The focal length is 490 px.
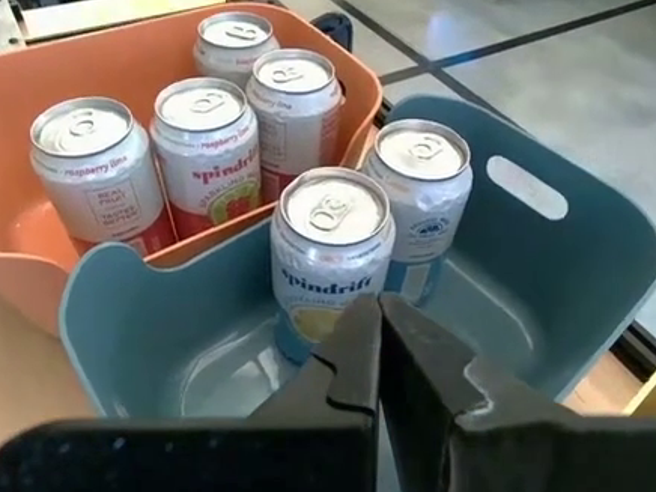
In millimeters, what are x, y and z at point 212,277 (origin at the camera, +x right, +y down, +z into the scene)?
(-69, 19, 293)

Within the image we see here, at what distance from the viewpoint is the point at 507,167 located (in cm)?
32.8

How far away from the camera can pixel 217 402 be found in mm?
304

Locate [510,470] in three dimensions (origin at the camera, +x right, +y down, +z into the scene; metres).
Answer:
(0.018, 0.022, 0.047)

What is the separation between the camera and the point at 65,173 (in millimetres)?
276

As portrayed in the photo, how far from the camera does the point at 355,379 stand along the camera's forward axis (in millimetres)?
68

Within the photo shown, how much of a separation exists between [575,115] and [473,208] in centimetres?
203.3

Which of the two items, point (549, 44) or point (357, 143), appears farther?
point (549, 44)

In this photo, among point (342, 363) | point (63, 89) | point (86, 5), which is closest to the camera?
point (342, 363)

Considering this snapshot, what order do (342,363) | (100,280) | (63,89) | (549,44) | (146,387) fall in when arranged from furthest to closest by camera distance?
(549,44) > (63,89) > (146,387) > (100,280) > (342,363)

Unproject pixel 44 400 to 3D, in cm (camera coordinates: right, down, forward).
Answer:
(-17.5, 9.6, 30.2)

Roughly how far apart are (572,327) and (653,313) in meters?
1.40

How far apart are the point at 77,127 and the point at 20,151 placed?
12.1cm

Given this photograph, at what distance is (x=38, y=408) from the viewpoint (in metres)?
0.30

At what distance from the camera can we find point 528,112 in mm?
2053

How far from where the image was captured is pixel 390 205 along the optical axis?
27.6 centimetres

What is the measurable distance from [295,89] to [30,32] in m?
0.46

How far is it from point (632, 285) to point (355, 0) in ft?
8.99

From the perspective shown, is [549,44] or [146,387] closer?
[146,387]

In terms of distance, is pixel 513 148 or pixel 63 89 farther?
pixel 63 89

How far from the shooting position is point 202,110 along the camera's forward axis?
0.30m

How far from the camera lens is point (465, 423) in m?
0.06

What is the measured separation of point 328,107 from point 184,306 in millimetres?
162
